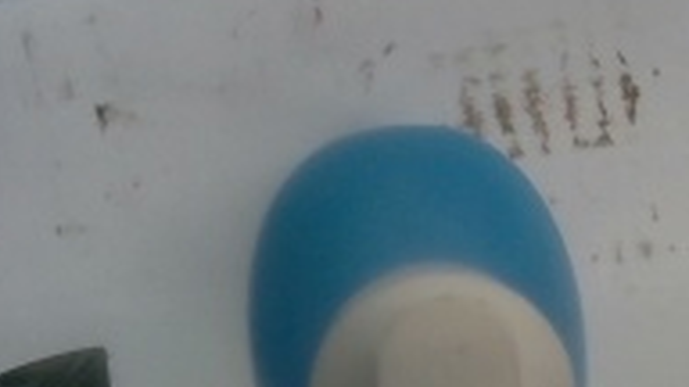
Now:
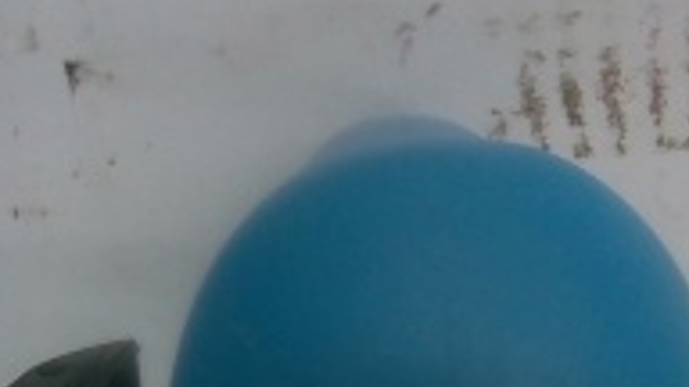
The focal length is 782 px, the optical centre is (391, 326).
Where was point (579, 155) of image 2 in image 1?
[513, 156]
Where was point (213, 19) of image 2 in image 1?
[214, 66]
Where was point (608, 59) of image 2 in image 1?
[529, 79]
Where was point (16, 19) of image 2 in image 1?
[55, 75]
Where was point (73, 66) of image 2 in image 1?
[102, 109]
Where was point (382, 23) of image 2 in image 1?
[348, 61]
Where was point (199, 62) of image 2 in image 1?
[204, 101]
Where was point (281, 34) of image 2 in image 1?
[269, 74]
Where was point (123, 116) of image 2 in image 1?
[145, 147]
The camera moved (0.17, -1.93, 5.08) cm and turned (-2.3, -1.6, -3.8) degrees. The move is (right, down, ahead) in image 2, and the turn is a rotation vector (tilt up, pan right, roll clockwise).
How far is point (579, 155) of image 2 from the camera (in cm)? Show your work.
Same point in image 1: (513, 156)
Lens distortion: small
With the camera's turn undone = (513, 156) rotated by (2.3, 1.6, 3.8) degrees = (549, 131)
Shift in x = 549 - 579 = -30 px
Pixels from centre = 549 - 391 = 158 px
Depth = (focal length · move right - pixels from centre · move ahead) / shift = (782 · 0.17 - 158 · 5.08) / (-30) = (132.94 - 802.64) / (-30) = -669.7 / (-30) = 22.3 cm
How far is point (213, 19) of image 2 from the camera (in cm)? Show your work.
Same point in image 1: (214, 66)
Lens distortion: small
With the camera's turn undone = (214, 66) rotated by (2.3, 1.6, 3.8) degrees = (253, 22)
Shift in x = 253 - 213 = 40 px
Pixels from centre = 253 - 391 = -138 px
Depth = (focal length · move right - pixels from centre · move ahead) / shift = (782 · 0.17 - (-138) · 5.08) / 40 = (132.94 - (-701.04)) / 40 = 833.98 / 40 = 20.8 cm
